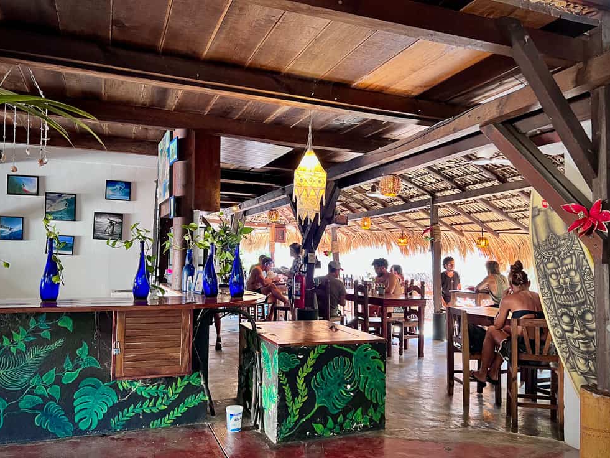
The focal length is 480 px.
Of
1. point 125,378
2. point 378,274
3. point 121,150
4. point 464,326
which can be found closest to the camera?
point 125,378

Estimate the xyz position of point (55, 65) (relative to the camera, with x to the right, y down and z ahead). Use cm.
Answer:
(-149, -98, 288)

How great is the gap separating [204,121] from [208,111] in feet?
0.35

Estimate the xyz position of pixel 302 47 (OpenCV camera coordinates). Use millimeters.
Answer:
(-16, -1148, 3051)

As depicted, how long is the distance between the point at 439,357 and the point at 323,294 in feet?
5.90

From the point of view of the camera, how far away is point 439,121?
400cm

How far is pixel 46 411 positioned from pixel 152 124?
97.2 inches

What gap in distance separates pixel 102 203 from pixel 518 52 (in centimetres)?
501

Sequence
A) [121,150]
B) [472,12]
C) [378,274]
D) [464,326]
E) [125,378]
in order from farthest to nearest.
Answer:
[378,274] → [121,150] → [464,326] → [125,378] → [472,12]

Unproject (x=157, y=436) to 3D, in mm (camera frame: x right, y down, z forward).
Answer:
(-1019, 1433, 3329)

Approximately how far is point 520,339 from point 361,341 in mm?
1763

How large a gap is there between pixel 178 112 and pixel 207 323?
1988mm

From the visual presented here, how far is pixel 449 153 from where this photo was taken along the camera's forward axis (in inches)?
167

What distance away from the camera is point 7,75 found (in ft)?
11.6

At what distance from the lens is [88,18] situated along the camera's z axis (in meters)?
2.68

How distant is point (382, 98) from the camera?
12.5ft

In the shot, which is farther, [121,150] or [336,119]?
[121,150]

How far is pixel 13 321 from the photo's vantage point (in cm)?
314

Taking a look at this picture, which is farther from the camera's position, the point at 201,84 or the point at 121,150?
the point at 121,150

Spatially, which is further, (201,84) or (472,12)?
(201,84)

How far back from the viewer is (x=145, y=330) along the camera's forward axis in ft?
10.6

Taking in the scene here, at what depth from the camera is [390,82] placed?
142 inches

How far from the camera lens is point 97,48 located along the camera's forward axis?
291cm
